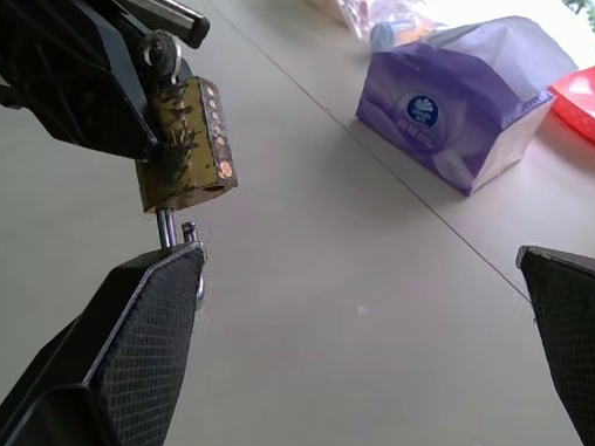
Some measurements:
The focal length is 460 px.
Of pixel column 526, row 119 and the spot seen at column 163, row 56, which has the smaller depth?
spot seen at column 163, row 56
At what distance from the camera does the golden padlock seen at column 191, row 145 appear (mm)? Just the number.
115
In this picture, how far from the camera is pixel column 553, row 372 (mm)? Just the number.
84
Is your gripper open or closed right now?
My gripper is open, with its two black fingers spread wide apart.
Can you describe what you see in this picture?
I see a worn brass-coloured padlock near some black gripper parts above a pale tabletop, with a purple package, a clear plastic bag and part of a red object farther back.
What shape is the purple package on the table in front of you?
Roughly a rectangular block
